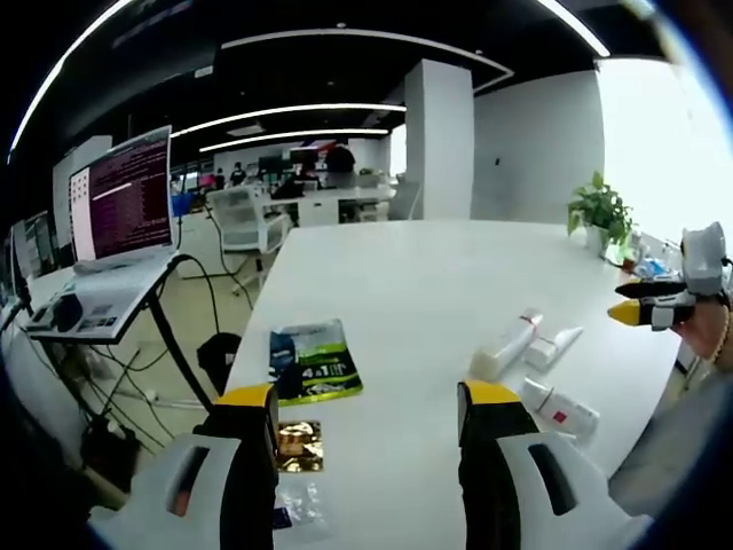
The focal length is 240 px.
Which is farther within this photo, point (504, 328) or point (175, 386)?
point (175, 386)

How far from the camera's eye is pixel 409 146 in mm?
2996

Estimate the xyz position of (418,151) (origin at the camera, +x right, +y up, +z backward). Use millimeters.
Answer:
(610, 1571, -2776)

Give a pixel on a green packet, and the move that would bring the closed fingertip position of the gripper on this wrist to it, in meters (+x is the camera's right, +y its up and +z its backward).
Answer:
[313,360], offset (-0.076, -0.065, -0.185)

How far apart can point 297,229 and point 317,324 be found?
746 millimetres

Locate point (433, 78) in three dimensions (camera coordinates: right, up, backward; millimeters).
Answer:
(792, 2479, -2243)

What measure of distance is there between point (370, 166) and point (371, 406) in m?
4.925

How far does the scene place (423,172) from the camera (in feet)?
9.061

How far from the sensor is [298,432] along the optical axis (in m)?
0.207

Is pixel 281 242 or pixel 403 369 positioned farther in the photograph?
pixel 281 242

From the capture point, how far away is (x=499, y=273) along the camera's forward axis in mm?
574

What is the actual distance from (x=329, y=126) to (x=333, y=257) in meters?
4.709

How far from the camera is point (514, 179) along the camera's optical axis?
2.673 meters

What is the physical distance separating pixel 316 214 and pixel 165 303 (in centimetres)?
187.7

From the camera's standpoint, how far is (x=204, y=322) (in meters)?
1.647

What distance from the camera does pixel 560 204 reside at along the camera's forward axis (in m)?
2.052

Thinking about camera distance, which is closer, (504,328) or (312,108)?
(504,328)

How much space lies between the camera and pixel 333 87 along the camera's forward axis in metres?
3.364
